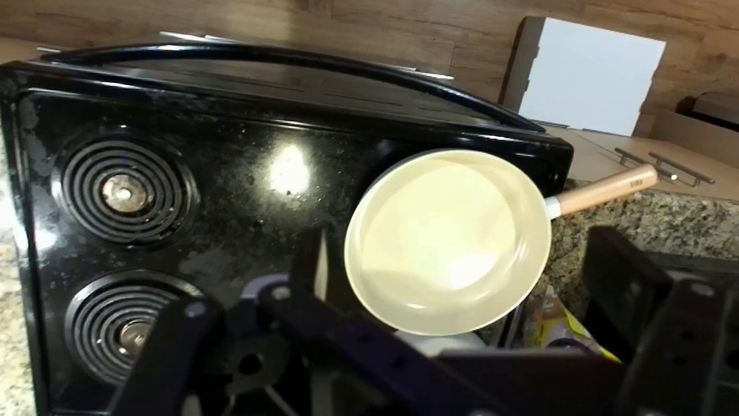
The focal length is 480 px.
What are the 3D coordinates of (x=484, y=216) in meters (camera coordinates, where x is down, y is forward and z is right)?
(0.012, 0.729, 0.173)

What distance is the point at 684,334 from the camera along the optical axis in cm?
9.4

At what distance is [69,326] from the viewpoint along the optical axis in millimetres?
719

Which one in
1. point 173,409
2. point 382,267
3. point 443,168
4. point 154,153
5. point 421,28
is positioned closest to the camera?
point 173,409

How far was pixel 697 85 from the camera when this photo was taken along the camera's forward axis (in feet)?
6.288

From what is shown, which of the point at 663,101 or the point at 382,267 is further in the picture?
the point at 663,101

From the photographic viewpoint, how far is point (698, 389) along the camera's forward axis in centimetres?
7.9

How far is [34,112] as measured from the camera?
0.592 meters

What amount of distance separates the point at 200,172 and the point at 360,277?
0.271 metres

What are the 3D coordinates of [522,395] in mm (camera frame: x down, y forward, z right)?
(33, 87, 27)

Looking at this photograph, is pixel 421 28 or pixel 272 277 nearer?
pixel 272 277

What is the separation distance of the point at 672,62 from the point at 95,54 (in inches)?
78.54

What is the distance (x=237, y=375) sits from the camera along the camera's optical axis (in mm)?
114

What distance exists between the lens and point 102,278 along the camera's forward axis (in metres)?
0.695

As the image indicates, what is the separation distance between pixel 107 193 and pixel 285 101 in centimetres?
26.7

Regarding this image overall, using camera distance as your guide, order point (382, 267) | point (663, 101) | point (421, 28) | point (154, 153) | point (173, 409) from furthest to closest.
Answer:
point (663, 101), point (421, 28), point (382, 267), point (154, 153), point (173, 409)

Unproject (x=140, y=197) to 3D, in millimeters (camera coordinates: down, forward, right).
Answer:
(-14, 653, -310)

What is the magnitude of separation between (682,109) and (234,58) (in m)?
1.908

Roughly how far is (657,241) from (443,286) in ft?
1.608

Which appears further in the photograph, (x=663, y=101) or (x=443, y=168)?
(x=663, y=101)

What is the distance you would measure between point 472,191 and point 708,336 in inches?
24.69

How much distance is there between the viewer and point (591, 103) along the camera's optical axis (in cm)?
180.1

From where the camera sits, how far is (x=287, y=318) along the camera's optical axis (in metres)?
0.106
